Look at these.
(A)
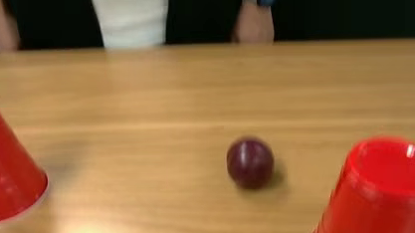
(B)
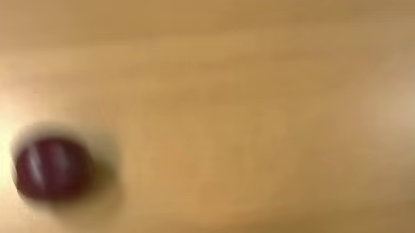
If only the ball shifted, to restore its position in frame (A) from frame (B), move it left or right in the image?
Right
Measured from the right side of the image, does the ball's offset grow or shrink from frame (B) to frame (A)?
Shrink
